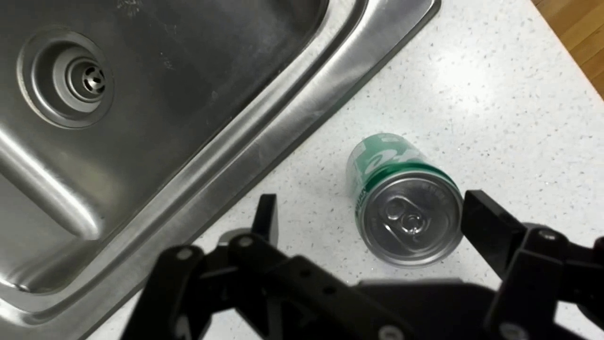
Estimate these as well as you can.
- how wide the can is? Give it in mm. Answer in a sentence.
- The physical width of the can comes out to 57 millimetres.
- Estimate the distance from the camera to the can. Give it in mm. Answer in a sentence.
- The can lies at roughly 195 millimetres from the camera.
